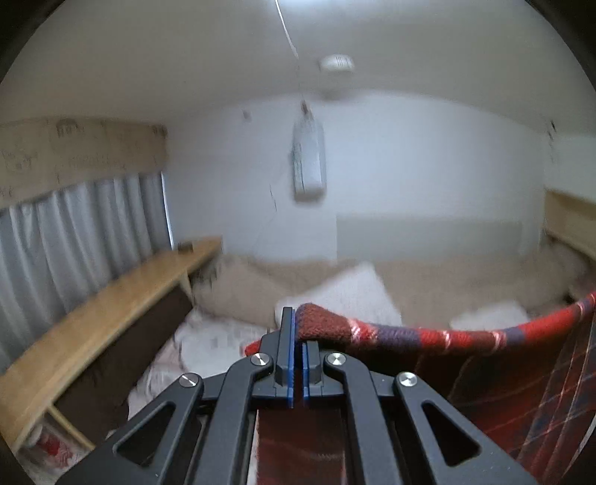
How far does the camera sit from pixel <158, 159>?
It's 90 cm away.
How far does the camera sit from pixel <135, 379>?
It's 45 cm away.
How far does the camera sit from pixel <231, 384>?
It's 7 cm away.
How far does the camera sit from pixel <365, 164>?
It's 87 cm away.
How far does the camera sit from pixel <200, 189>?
It's 101 cm away.
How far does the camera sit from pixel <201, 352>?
It's 60 cm away.
